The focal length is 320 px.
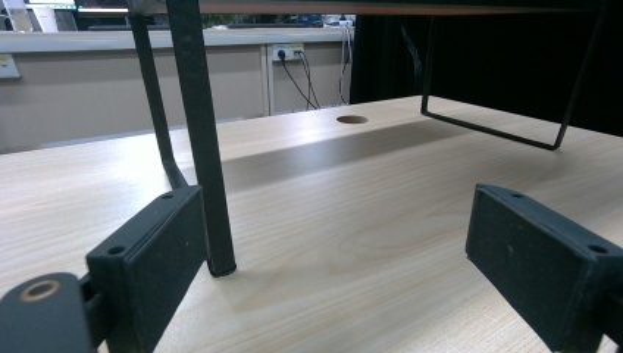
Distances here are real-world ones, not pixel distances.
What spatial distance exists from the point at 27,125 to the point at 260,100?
0.915 m

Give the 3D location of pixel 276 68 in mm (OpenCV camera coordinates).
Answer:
(-158, -497, 1459)

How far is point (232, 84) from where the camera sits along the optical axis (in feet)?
4.599

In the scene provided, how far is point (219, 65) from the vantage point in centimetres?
134.9

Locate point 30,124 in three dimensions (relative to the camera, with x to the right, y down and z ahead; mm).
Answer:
(-1092, -205, 1228)

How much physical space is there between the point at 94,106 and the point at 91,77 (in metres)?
0.115

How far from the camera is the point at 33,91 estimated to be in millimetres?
1198

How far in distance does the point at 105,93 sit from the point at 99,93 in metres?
0.021

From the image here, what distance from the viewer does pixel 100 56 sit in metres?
1.217

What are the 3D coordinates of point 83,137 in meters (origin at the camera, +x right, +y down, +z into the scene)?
(-0.936, -0.162, 1.296)

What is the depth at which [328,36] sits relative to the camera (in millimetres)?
1494

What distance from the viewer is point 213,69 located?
4.425 ft

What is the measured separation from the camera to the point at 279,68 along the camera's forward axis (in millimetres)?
1463

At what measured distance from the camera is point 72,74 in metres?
1.212

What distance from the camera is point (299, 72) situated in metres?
1.509
